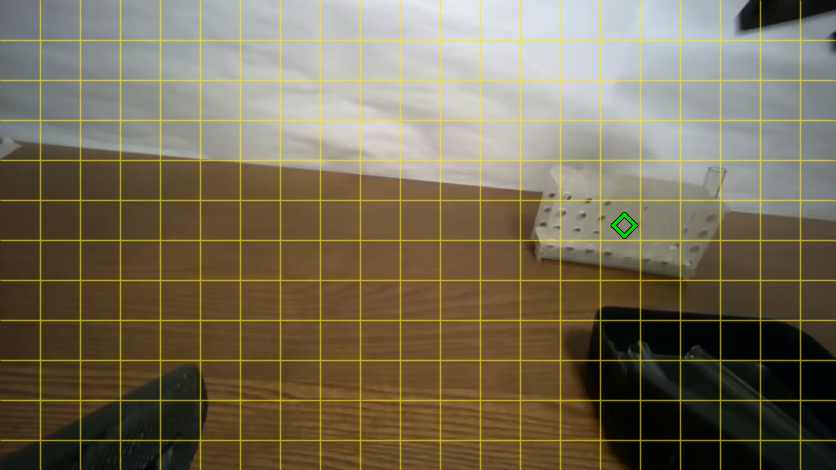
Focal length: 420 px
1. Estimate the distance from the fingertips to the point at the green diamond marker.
Approximately 44.4 cm.
